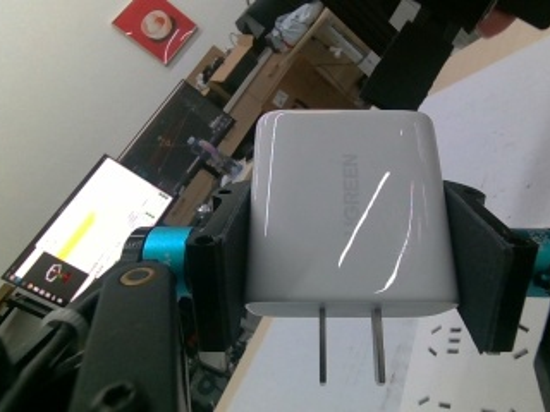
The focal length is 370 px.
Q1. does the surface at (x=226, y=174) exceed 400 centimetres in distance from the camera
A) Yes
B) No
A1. B)

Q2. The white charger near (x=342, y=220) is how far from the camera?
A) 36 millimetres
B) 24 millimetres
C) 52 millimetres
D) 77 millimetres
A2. D)

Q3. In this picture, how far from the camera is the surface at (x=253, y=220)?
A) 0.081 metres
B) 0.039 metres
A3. A)

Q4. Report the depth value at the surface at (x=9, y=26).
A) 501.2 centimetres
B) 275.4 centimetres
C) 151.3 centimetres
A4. B)

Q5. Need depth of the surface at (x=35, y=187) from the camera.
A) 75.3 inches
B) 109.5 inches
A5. B)

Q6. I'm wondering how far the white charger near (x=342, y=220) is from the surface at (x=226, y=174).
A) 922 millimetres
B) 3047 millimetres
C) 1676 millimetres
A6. C)

